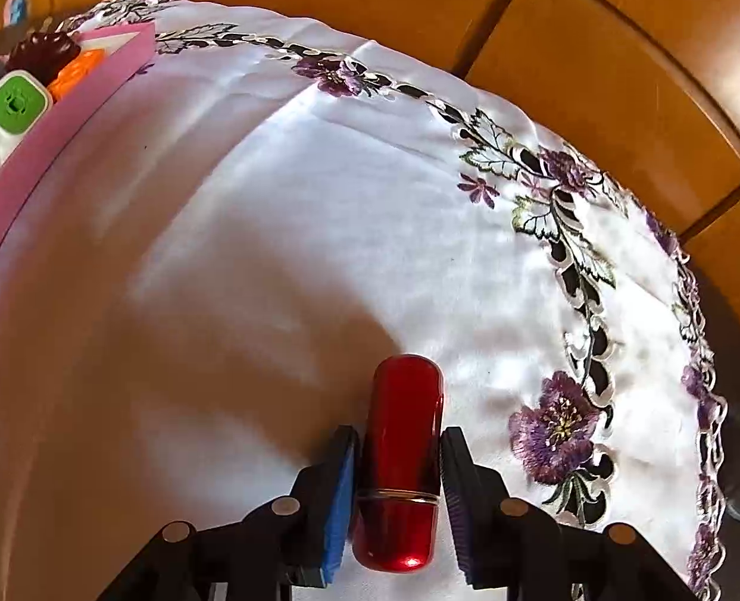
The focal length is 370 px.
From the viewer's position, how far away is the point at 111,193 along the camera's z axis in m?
0.137

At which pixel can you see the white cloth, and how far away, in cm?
[288,222], 16.1 cm

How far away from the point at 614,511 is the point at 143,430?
21.5cm

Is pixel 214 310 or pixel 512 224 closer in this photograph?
pixel 214 310

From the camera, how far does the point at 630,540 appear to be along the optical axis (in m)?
0.053

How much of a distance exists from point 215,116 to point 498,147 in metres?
0.204

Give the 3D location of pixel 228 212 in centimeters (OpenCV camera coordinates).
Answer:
(-6.3, -4.0, 15.3)

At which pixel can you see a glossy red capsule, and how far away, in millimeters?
[402, 454], 102 millimeters

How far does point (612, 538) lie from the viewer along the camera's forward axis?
0.055 metres

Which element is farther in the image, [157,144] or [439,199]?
[439,199]

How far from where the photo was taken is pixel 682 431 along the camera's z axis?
17.9 cm

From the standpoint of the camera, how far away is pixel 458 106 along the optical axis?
27.2 centimetres

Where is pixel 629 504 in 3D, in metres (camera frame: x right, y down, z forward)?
(0.139, 0.107, 0.137)

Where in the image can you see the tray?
[20, 180]

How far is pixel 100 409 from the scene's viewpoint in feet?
0.319

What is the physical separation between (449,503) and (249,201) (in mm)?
146

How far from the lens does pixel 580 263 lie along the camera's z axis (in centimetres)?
22.1

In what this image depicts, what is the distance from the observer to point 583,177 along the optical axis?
28.8 centimetres

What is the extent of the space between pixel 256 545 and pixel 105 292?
0.112 m

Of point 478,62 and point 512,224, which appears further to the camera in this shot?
point 478,62
